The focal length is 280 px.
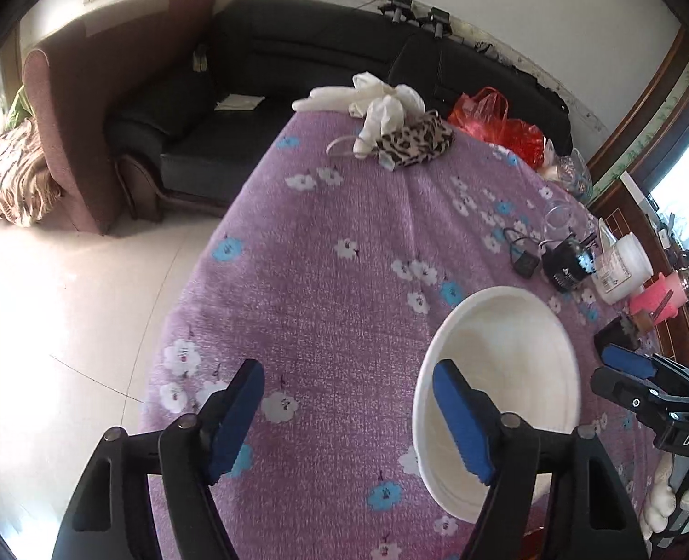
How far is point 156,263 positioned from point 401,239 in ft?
3.46

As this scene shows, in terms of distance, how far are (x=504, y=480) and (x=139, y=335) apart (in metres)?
1.09

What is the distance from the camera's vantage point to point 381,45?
0.85m

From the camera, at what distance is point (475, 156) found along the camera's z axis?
0.39m

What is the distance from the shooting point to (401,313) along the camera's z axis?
20.8 centimetres

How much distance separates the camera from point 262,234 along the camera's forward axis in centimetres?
20.4

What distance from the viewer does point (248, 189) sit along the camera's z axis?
0.767 ft

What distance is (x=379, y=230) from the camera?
0.24 m

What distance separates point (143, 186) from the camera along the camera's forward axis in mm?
851

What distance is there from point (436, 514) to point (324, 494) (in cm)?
8.5

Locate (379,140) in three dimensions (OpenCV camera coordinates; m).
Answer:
(0.040, -0.160, 0.296)

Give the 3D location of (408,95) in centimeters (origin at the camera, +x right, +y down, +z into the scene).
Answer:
(9.5, -28.2, 35.8)

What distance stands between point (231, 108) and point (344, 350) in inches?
43.54

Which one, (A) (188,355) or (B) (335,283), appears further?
(B) (335,283)

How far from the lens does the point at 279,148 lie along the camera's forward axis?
10.74 inches

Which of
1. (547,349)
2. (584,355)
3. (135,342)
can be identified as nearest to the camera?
(547,349)

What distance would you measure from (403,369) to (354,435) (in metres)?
0.06

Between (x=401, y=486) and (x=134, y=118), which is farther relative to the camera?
(x=134, y=118)

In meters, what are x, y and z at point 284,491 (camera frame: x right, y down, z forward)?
(-0.034, 0.117, 0.123)

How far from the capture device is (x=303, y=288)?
0.19 metres

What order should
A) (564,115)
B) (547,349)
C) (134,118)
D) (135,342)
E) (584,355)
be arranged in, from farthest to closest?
(564,115) > (135,342) > (134,118) > (584,355) > (547,349)

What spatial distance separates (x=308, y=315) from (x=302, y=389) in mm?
49

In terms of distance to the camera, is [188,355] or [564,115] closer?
[188,355]
